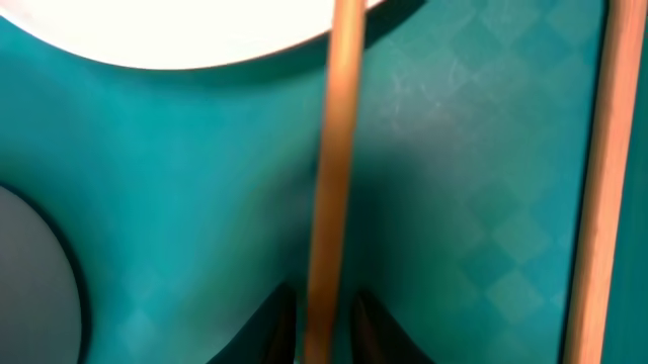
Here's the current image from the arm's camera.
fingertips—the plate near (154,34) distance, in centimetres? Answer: Around 9.1 centimeters.
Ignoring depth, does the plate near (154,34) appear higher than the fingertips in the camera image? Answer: Yes.
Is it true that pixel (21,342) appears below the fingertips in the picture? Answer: Yes.
